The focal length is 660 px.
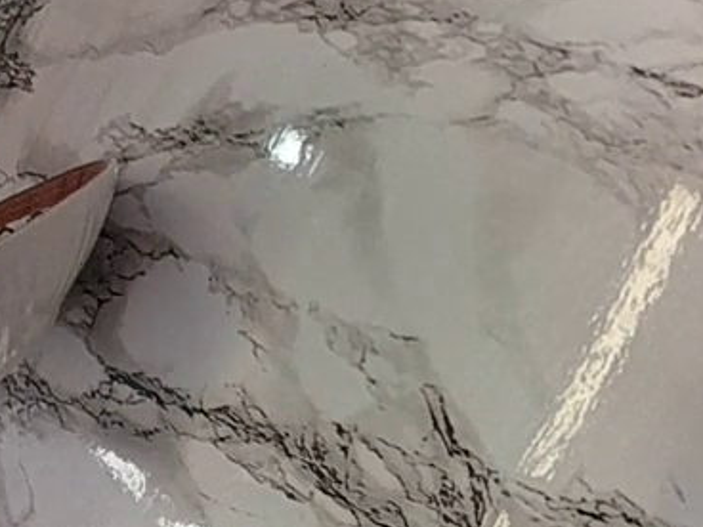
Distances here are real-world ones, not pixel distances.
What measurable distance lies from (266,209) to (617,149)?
113 millimetres

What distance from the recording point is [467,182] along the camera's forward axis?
18.7 centimetres

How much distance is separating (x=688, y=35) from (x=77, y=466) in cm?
25.9

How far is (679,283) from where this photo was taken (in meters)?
0.15

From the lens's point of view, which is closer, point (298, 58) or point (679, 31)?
point (679, 31)

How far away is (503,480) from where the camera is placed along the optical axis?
164 mm

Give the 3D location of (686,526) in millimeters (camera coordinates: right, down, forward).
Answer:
(82, 66, 140)

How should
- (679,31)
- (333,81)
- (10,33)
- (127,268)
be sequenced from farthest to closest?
(10,33), (127,268), (333,81), (679,31)

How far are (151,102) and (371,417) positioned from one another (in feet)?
0.51

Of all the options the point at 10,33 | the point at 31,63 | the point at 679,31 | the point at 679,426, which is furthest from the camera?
the point at 10,33

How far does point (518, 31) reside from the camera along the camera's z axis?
190 millimetres

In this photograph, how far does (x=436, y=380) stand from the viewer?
17.8 centimetres

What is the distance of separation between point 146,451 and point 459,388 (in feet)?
0.38

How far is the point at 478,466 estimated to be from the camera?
16.8 centimetres

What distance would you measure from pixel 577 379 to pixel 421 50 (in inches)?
4.46

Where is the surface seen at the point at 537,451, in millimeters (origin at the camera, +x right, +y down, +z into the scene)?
(48, 49, 161)

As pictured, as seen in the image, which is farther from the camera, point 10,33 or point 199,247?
point 10,33

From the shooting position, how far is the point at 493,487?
0.540 ft

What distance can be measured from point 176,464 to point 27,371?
0.10 meters

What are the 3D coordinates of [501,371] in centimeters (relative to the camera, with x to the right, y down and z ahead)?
(4.0, 2.9, 17.1)

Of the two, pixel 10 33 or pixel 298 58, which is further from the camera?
pixel 10 33

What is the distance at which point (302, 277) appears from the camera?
0.20 m

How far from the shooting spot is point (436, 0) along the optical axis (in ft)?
0.67
